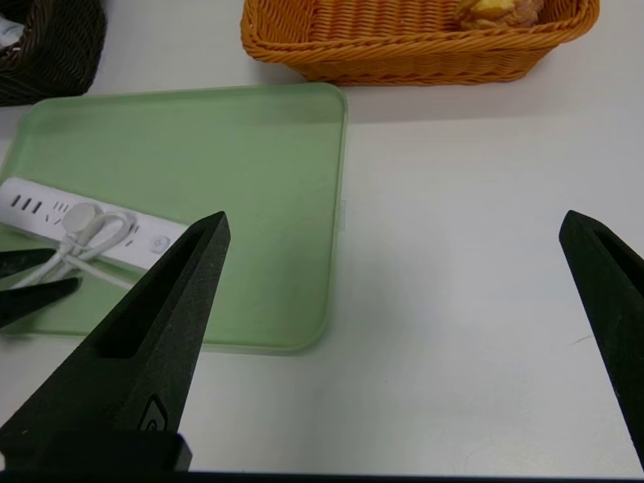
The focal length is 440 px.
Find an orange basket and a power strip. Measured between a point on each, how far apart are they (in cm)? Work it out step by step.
Orange basket: at (353, 42), depth ≈ 35.7 cm
Power strip: at (28, 205), depth ≈ 42.1 cm
Difference in the image plane ≈ 34.2 cm
Depth difference = 42.1 − 35.7 = 6.4 cm
Total distance = √(difference in the image plane² + depth difference²) = √(34.2² + 6.4²) = 34.8 cm
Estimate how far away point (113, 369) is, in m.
0.07
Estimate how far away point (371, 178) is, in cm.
41.0
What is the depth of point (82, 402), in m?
0.06
